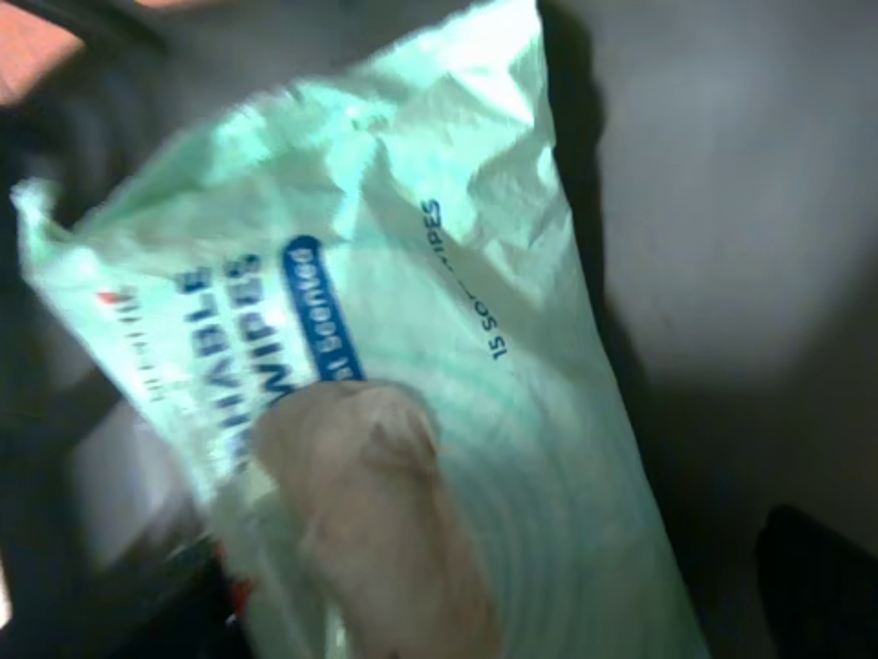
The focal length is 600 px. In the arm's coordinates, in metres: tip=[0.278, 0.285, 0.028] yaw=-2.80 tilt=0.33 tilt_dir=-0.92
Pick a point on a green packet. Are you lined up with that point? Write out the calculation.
Green packet: pixel (333, 244)
Where the gripper would land: (511, 540)
Error right in the image ≈ -0.018 m
Error up in the image ≈ 0.047 m
Image right, in the arm's axes = (cos(yaw), sin(yaw)) = (cos(-2.80), sin(-2.80)) = (-0.942, -0.335)
Image up, in the arm's axes = (-sin(yaw), cos(yaw)) = (0.335, -0.942)
Move = error right · image right + error up · image up = -0.018 · (-0.942, -0.335) + 0.047 · (0.335, -0.942) = (0.033, -0.038) m
New position = tip + move = (0.278, 0.285) + (0.033, -0.038) = (0.311, 0.247) m
Distance to move = √(0.033² + (-0.038)²) = 0.050 m
Lined up (within 0.02 m)? 0.050 ≥ 0.02, so no
